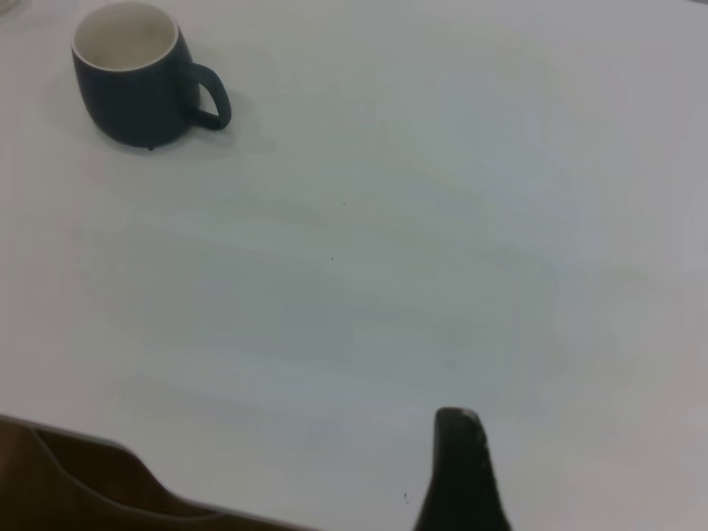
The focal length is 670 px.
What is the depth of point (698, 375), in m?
0.490
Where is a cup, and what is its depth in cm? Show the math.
Location: (133, 100)
Endpoints: (81, 91), (191, 59)
Span in pixels = sqrt((191 - 81)**2 + (91 - 59)**2) = 115 px
Real span ~ 9.0 cm
Distance = focal length * real span / span in pixels = 670 * 9.0 / 115 = 52.4 cm
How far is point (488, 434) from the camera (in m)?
0.466
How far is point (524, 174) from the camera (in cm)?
57.7
